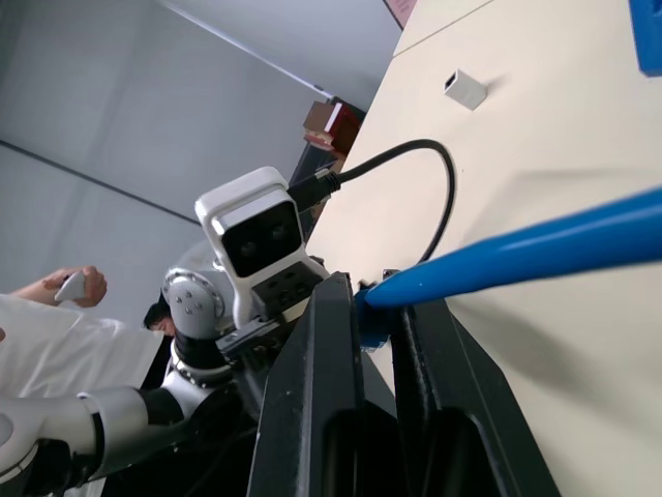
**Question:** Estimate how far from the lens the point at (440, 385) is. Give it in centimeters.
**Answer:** roughly 6.2 centimeters

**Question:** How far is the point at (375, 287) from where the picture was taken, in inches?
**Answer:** roughly 3.2 inches

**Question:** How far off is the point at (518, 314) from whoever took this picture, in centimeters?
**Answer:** roughly 23.5 centimeters

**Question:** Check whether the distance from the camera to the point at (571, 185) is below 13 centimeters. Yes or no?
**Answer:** no

